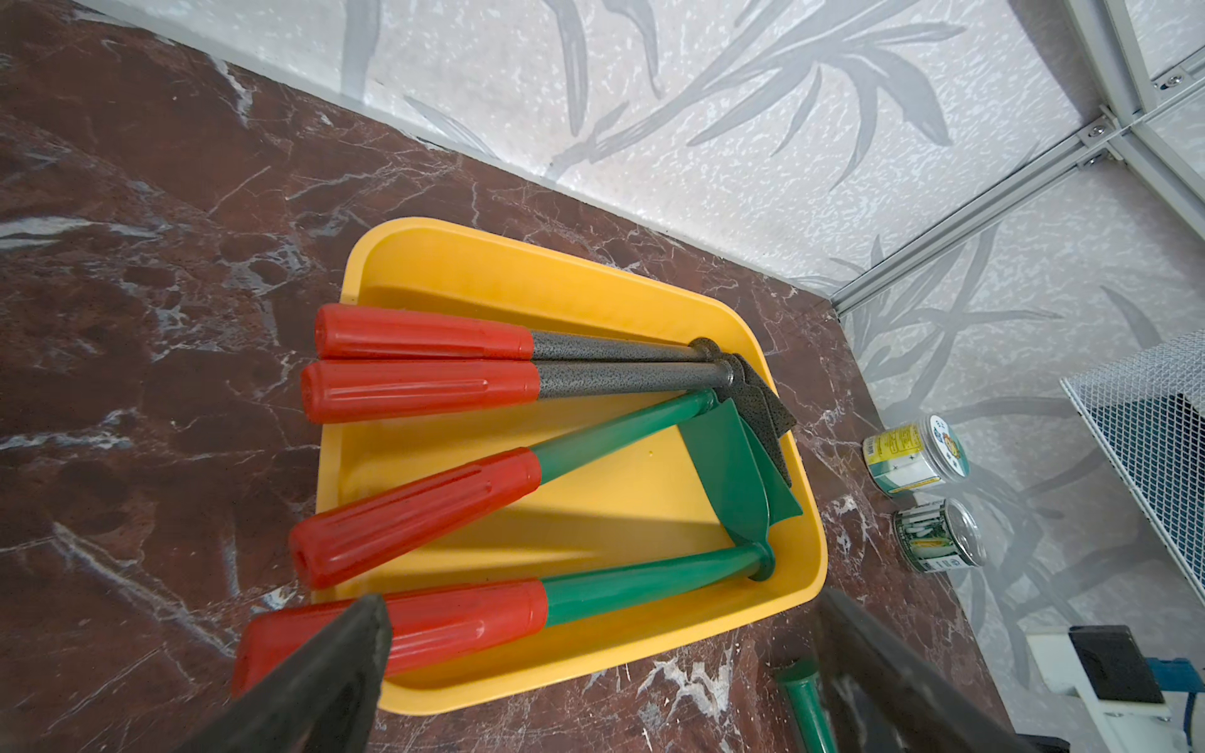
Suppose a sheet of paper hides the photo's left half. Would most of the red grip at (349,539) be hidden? Yes.
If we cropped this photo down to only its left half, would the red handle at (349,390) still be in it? Yes.
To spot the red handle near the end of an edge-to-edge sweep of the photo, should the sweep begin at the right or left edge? Right.
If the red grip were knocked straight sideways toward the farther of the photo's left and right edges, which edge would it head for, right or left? Right.
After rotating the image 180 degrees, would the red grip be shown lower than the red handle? No.
